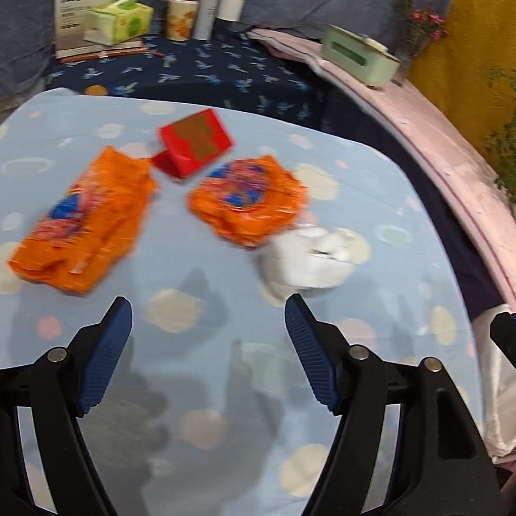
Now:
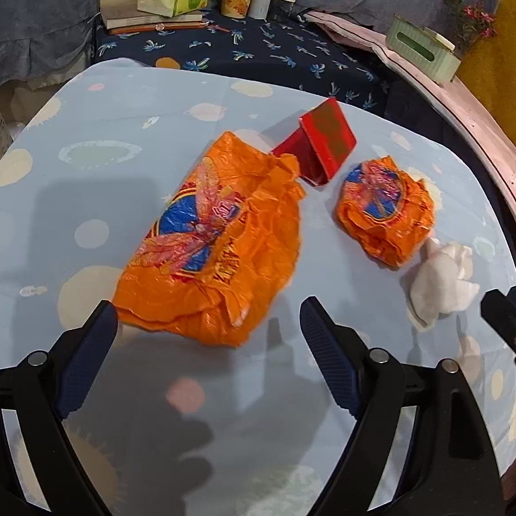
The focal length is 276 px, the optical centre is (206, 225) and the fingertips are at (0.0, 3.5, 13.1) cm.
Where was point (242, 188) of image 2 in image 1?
[111, 187]
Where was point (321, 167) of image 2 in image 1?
[175, 166]
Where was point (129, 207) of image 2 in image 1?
[38, 204]
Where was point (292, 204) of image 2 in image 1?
[142, 195]
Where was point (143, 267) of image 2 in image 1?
[36, 240]
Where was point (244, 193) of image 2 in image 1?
[113, 190]
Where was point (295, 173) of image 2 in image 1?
[142, 171]
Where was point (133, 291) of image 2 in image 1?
[25, 254]
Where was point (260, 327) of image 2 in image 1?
[106, 283]
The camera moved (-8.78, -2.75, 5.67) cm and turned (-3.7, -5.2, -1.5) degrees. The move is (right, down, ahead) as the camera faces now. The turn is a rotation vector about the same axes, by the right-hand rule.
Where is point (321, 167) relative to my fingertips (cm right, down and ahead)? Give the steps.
Match in image 1: (175, 166)
Lens distortion: too large to triangulate
Depth ≈ 20.8 cm
Right of the camera ≈ 9.4 cm
Down from the camera ≈ -4.7 cm
From the fingertips = (right, down, depth) − fingertips = (9.4, -4.7, 20.8) − (0.0, 3.5, 13.1) = (9.4, -8.2, 7.7) cm
Is that point where the fingertips would close? no
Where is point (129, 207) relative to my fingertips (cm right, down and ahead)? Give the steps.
Match in image 1: (38, 204)
Lens distortion: too large to triangulate
Depth ≈ 18.6 cm
Right of the camera = (x − centre x) × depth / focal length = (129 − 206) × 18.6 / 276 = -5.2 cm
Down from the camera = (y − centre y) × depth / focal length = (207 − 225) × 18.6 / 276 = -1.2 cm
From the fingertips = (right, down, depth) − fingertips = (-5.2, -1.2, 18.6) − (0.0, 3.5, 13.1) = (-5.2, -4.7, 5.5) cm
Is that point where the fingertips would close? no
